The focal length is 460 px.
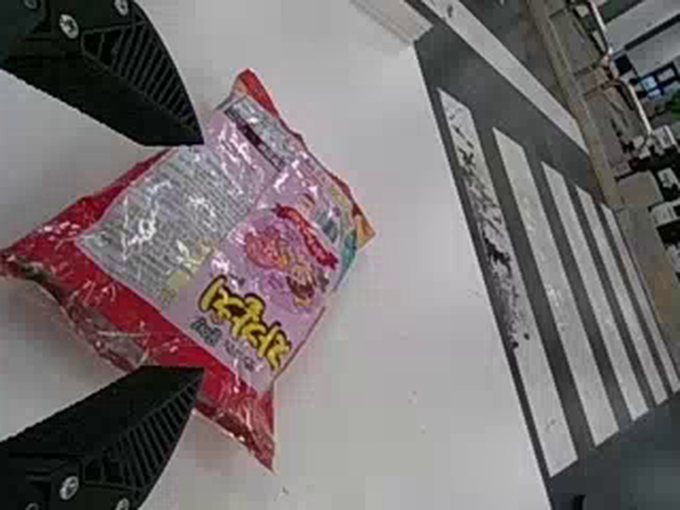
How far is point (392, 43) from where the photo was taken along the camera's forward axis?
2.279ft

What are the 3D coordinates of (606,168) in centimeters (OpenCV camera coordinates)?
(347.8, -112.5, 580.9)

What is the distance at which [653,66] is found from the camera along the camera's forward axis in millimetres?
12765

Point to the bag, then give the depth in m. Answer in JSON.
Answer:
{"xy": [234, 243], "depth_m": 0.288}

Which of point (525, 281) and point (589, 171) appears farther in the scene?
point (589, 171)

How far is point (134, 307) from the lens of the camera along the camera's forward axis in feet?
0.79

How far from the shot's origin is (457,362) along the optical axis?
19.98 inches

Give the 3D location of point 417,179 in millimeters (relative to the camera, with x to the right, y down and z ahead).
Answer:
(101, -98, 593)

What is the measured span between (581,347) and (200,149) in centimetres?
332.9

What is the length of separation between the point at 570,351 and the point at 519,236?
809 mm

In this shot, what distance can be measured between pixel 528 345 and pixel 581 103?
16.538 feet

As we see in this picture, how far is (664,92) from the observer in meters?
12.54

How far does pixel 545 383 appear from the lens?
96.57 inches

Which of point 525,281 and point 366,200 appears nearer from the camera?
point 366,200

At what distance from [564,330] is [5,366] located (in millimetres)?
3198

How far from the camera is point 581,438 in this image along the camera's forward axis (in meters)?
2.54

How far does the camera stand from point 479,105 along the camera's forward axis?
3336mm

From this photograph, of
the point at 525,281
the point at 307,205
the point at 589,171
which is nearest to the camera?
the point at 307,205
